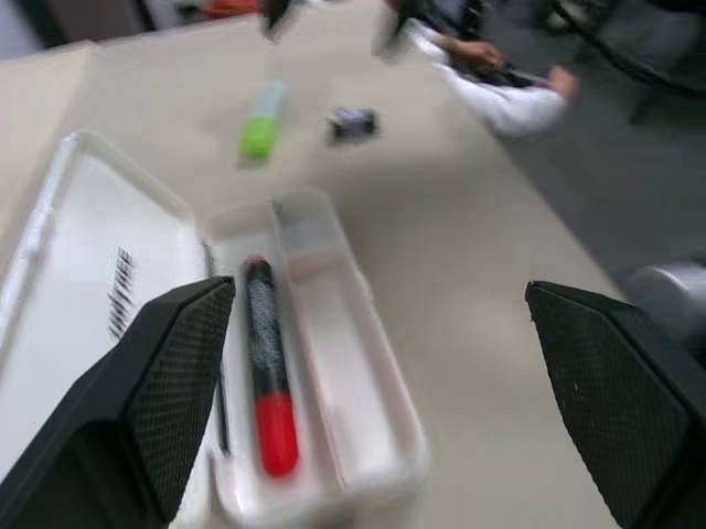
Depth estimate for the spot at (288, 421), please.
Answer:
Around 7.3 inches
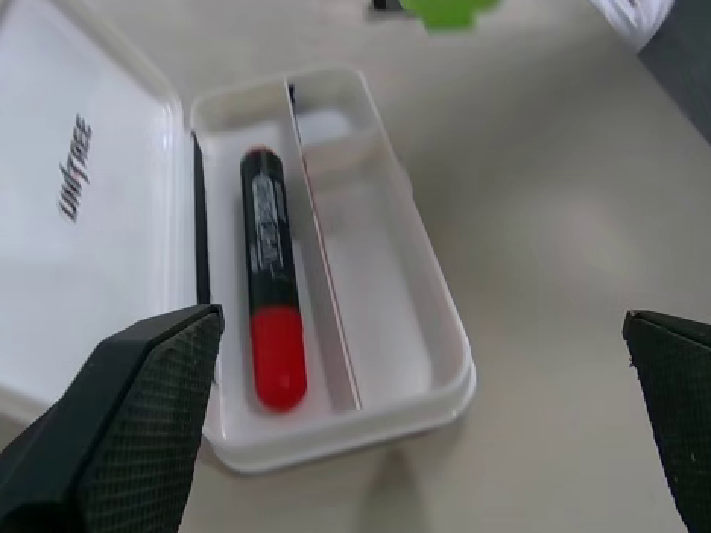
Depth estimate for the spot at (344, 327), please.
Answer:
Around 8.2 inches
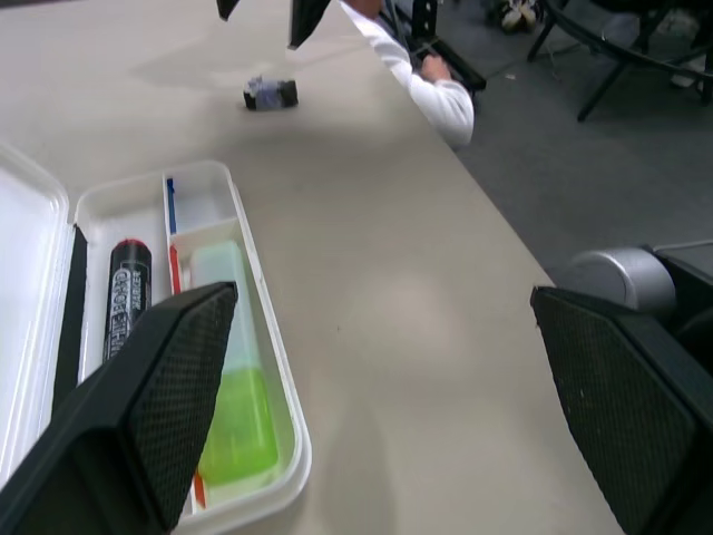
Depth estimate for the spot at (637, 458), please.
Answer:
Around 2.6 inches
